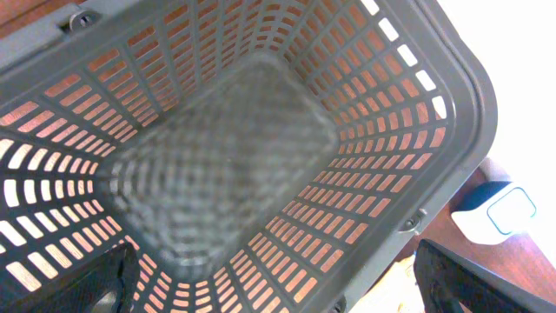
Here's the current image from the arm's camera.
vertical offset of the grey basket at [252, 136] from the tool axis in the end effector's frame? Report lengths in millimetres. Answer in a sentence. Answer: You'd move 103 millimeters down.
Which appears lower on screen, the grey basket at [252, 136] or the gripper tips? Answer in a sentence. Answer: The gripper tips are lower in the photo.
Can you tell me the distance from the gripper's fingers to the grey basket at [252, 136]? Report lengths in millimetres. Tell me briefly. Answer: 383 millimeters away.
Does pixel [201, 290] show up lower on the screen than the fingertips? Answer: Yes.
